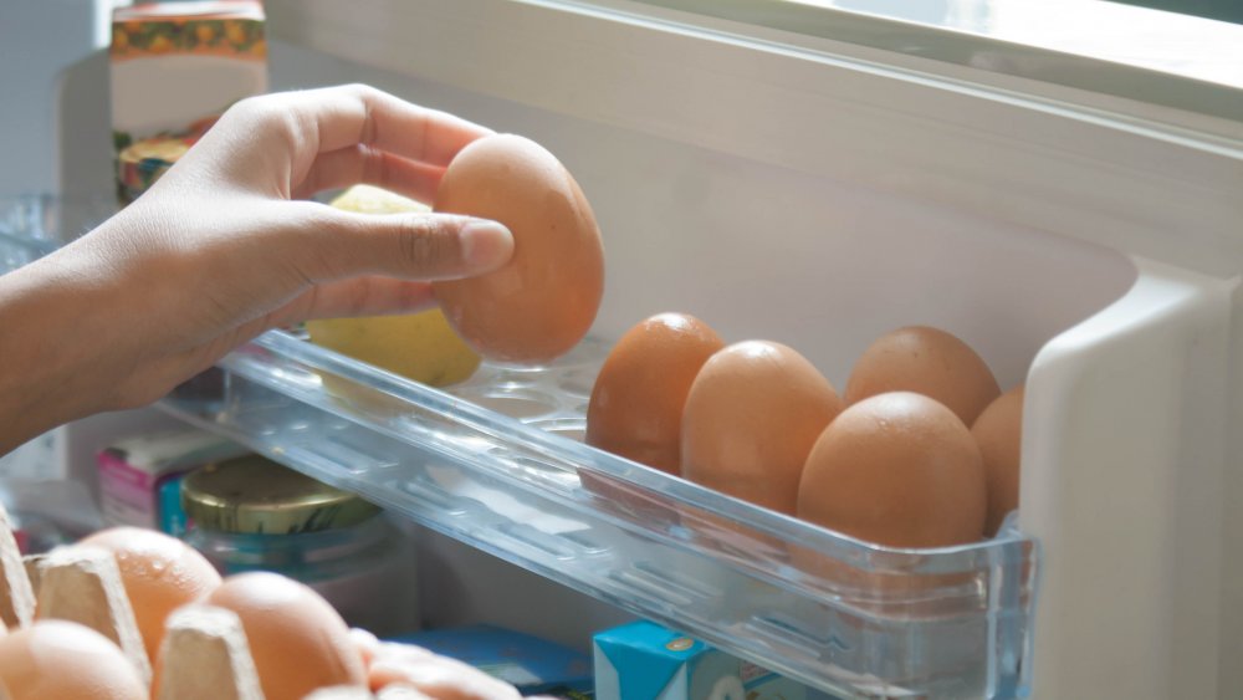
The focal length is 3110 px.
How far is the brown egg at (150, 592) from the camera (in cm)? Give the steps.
Endpoints: (79, 542), (153, 665)
Actual size ~ 3.4 cm
Size in the image = sqrt((153 - 79)**2 + (665 - 542)**2) = 144 px
Depth = focal length * actual size / size in the image = 3110 * 3.4 / 144 = 73.4 cm
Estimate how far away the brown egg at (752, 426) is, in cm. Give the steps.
Endpoints: (788, 347), (722, 492)
Actual size ~ 3.6 cm
Size in the image = sqrt((788 - 722)**2 + (492 - 347)**2) = 159 px
Depth = focal length * actual size / size in the image = 3110 * 3.6 / 159 = 70.4 cm
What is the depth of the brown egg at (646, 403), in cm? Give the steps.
Endpoints: (680, 313), (628, 459)
Actual size ~ 3.7 cm
Size in the image = sqrt((680 - 628)**2 + (459 - 313)**2) = 155 px
Depth = focal length * actual size / size in the image = 3110 * 3.7 / 155 = 74.2 cm
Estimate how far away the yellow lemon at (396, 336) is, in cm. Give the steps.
Endpoints: (393, 192), (394, 373)
Actual size ~ 4.8 cm
Size in the image = sqrt((394 - 393)**2 + (373 - 192)**2) = 181 px
Depth = focal length * actual size / size in the image = 3110 * 4.8 / 181 = 82.5 cm
